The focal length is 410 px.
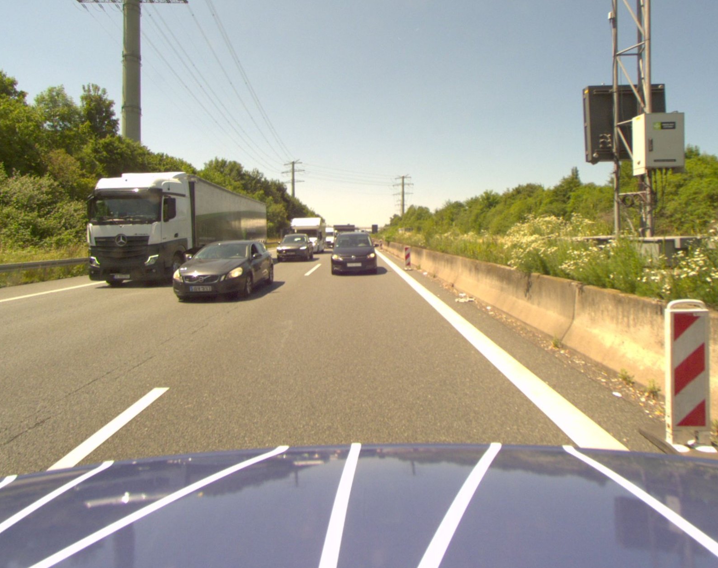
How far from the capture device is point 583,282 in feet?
17.0

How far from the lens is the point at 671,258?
452 centimetres

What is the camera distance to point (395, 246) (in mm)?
30660

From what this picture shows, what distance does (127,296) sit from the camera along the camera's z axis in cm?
1229

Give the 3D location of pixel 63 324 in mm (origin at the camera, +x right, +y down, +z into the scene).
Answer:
(-5971, 782, 8448)

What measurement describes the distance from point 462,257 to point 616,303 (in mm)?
7363

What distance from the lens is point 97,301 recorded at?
1141 centimetres

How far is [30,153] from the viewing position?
26.1 m

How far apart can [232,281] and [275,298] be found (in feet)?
4.69

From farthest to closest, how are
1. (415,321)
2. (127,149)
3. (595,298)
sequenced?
1. (127,149)
2. (415,321)
3. (595,298)

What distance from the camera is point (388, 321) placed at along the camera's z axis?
312 inches

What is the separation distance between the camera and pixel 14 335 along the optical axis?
7.57 metres

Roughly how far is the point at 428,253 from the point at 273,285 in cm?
618

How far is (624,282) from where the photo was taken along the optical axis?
14.4 feet

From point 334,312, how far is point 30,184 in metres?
25.1

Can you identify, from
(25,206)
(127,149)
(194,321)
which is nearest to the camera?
(194,321)

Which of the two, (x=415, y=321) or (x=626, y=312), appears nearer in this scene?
(x=626, y=312)

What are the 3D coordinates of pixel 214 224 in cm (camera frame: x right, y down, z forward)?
(-637, -268, 1793)

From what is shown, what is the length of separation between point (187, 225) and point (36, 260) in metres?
7.21

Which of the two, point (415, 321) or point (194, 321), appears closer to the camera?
point (415, 321)

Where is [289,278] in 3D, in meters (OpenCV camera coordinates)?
(-2.68, -0.25, 15.83)

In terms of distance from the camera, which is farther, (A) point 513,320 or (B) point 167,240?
(B) point 167,240

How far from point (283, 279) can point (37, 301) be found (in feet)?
24.3
